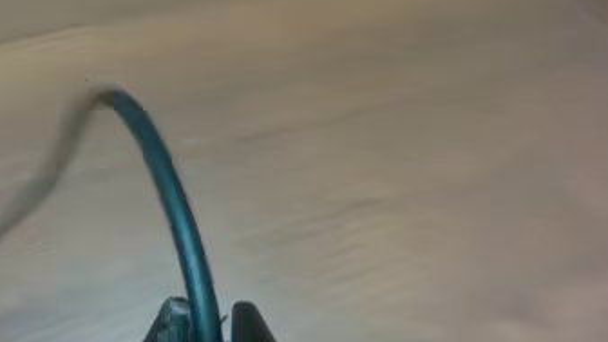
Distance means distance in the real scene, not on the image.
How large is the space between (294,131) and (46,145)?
208mm

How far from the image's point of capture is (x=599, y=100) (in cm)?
56.4

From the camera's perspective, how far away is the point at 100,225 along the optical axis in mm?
434

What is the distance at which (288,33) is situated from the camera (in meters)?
0.561

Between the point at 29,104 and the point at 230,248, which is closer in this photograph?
the point at 230,248

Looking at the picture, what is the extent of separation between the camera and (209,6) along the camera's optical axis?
0.567 metres

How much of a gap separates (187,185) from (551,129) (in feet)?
1.044

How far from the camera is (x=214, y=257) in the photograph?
1.427ft

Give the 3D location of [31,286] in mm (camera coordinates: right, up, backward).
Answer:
(-193, -83, -403)

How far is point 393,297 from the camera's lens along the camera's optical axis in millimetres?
439

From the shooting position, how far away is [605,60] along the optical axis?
592 mm

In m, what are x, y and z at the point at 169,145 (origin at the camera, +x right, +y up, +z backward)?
(-0.112, 0.021, -0.478)

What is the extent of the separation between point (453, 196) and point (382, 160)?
0.061 meters

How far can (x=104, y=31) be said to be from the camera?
0.533 metres

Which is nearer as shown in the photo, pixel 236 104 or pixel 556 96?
pixel 236 104

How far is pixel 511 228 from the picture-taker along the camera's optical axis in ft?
1.580

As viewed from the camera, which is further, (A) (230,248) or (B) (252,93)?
(B) (252,93)

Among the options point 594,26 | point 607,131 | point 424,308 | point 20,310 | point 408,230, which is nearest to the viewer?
point 20,310

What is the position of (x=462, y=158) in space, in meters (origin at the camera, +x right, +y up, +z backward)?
(0.129, 0.012, -0.511)

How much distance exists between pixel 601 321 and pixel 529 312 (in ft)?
0.164

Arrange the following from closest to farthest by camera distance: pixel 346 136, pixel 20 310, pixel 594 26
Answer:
pixel 20 310, pixel 346 136, pixel 594 26

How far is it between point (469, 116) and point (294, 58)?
6.42 inches

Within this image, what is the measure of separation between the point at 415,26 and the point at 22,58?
0.378 metres
